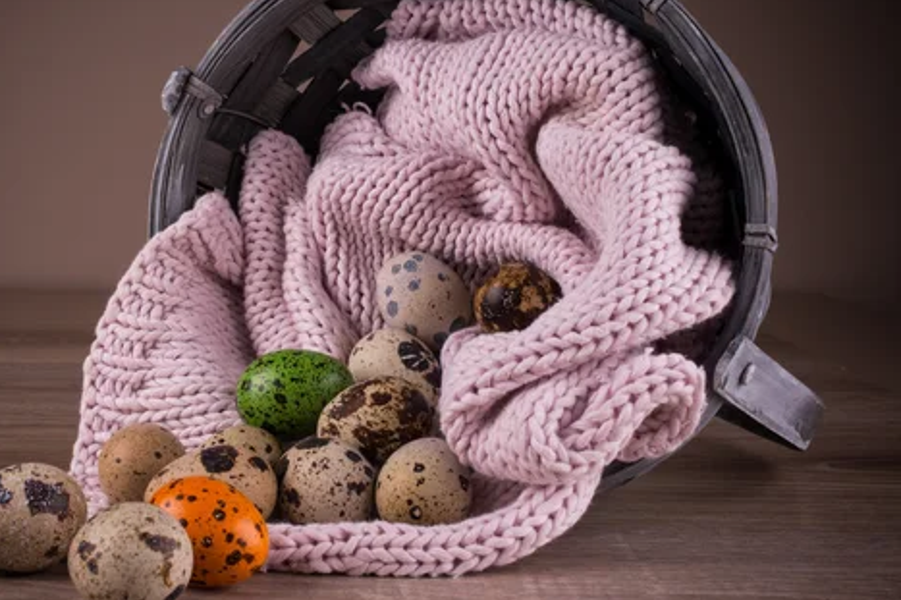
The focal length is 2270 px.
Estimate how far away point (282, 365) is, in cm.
59.8
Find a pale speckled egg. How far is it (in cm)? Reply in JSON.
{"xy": [18, 519], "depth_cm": 52.5}
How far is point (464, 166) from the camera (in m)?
0.650
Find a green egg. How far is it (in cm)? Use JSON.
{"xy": [290, 390], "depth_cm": 59.1}
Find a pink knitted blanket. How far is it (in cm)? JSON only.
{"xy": [477, 203], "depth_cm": 65.4}
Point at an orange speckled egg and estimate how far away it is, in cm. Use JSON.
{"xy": [217, 529], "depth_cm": 52.0}
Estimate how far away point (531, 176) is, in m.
0.631
